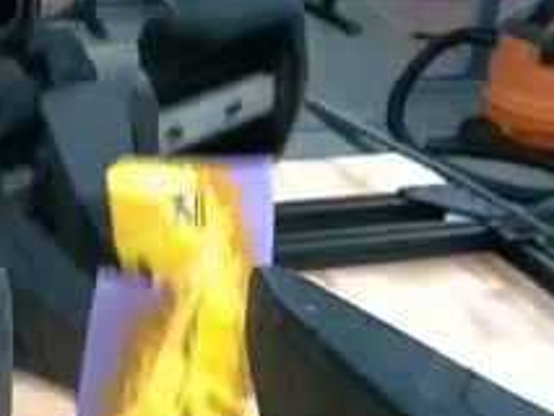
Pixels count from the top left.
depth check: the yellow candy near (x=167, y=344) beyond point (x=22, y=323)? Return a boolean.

false

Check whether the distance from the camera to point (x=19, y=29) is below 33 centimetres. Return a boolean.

true

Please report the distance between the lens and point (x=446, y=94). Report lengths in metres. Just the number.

3.530

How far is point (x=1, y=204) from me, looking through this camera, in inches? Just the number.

6.8

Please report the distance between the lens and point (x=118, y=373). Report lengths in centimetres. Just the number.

13.3

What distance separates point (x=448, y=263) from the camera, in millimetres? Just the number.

670

